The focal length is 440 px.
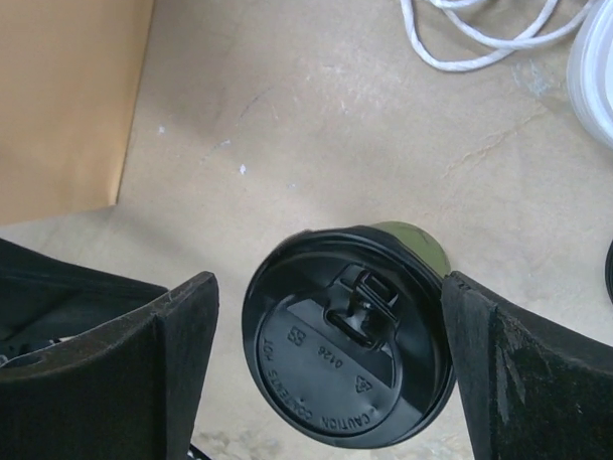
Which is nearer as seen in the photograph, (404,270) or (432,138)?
(404,270)

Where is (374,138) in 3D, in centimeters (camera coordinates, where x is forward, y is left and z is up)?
(25.9, -4.1, 5.4)

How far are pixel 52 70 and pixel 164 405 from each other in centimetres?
23.8

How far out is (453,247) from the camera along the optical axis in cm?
25.2

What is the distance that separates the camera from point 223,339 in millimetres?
333

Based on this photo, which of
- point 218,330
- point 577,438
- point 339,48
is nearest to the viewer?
point 577,438

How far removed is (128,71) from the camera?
31.5 cm

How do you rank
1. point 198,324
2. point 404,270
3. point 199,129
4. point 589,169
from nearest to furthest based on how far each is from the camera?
point 198,324
point 404,270
point 589,169
point 199,129

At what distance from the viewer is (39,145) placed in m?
0.279

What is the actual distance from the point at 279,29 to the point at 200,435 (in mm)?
314

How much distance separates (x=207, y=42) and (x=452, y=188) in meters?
0.184

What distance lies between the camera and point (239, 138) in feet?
0.971

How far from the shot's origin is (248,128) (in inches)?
11.50

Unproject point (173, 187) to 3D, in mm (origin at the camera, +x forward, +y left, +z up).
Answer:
(326, 96, 31)

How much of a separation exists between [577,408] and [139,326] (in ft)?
0.278

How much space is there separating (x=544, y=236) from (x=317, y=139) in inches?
5.63

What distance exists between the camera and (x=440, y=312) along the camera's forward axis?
14.7 cm

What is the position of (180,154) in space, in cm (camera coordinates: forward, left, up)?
(31.8, 8.9, 5.4)

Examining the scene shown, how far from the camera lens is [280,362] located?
0.170m

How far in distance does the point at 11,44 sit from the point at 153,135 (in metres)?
0.102

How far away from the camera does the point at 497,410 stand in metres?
0.098

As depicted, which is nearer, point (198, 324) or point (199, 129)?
point (198, 324)
